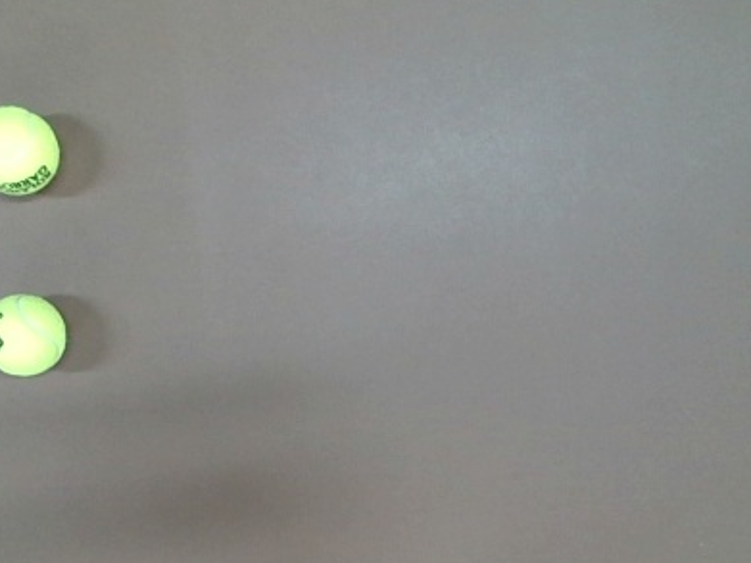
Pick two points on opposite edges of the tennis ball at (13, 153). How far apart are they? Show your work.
True size: about 6.7 cm
Endpoints: (13, 106), (13, 195)
Size in the image = 195 - 106 = 89 px
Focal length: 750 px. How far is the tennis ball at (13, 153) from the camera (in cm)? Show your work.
Depth = focal length * true size / size in the image = 750 * 6.7 / 89 = 56.5 cm
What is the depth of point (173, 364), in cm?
65.4
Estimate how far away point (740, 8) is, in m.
0.601
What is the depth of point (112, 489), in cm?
67.3
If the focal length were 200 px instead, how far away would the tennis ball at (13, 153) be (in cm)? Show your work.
Depth = focal length * true size / size in the image = 200 * 6.7 / 89 = 15.1 cm
